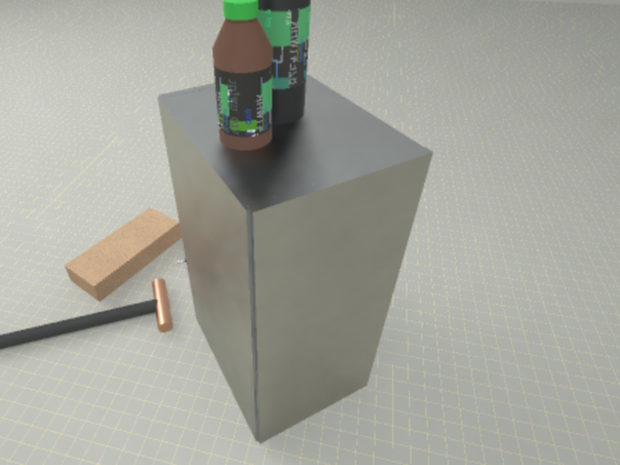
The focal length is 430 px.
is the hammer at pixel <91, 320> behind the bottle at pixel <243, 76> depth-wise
Yes.

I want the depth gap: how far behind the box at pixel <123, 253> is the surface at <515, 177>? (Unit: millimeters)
371

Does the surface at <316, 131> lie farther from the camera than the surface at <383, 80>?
No.

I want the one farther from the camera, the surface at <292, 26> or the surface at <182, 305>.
surface at <182, 305>

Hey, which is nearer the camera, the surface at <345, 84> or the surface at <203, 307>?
surface at <203, 307>

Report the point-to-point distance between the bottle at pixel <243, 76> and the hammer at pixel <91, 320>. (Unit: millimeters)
582

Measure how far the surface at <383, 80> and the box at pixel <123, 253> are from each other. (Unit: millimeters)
1230

